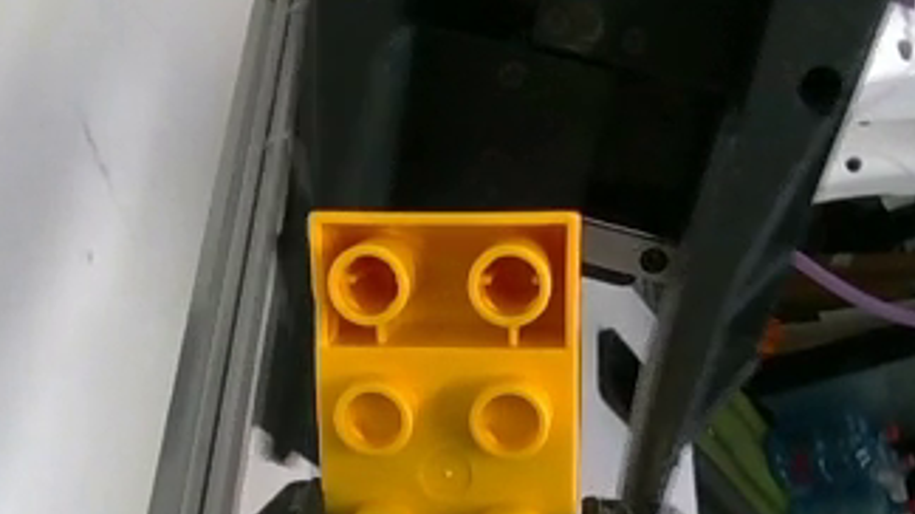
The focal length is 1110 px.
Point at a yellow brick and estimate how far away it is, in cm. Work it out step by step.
Position in the image: (444, 309)
Opposite edges: (323, 458), (577, 458)
Span in pixels = 577 - 323 = 254 px
Physical span: about 3.1 cm
Distance from the camera = focal length * physical span / span in pixels = 1110 * 3.1 / 254 = 13.5 cm
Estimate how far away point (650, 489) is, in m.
0.173
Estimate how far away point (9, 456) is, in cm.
42.5
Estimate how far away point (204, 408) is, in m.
0.528
